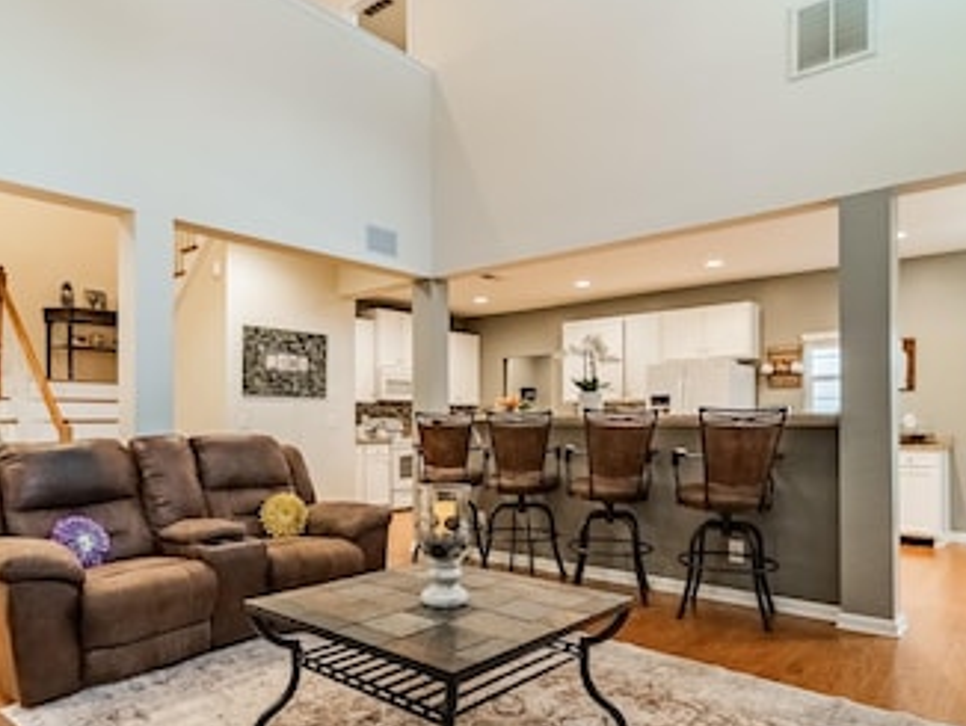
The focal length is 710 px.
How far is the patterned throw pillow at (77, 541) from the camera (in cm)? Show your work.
Edge pixels: (57, 519), (105, 562)
Real size: about 28.9 cm
Apparent size = sqrt((105 - 57)^2 + (562 - 519)^2) = 64 px
Depth = focal length * real size / apparent size = 710 * 28.9 / 64 = 320.6 cm
